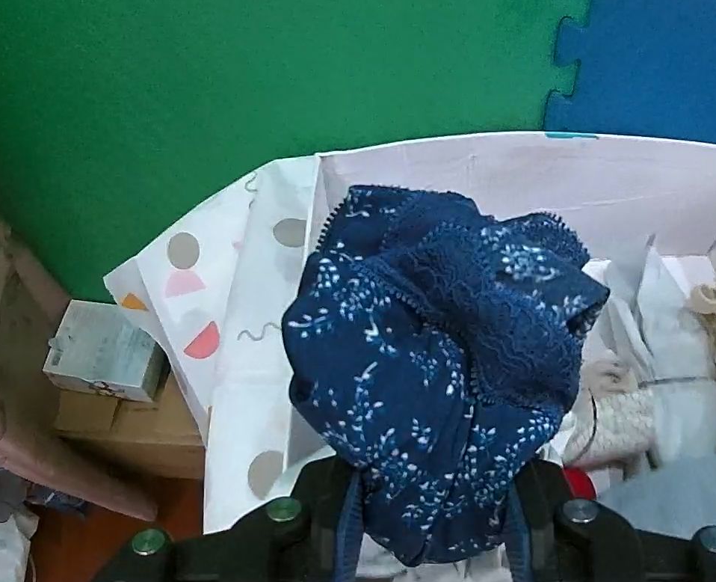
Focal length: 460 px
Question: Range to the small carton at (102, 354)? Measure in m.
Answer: 0.550 m

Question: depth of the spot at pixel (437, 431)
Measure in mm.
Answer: 86 mm

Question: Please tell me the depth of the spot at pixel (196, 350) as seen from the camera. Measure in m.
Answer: 0.383 m

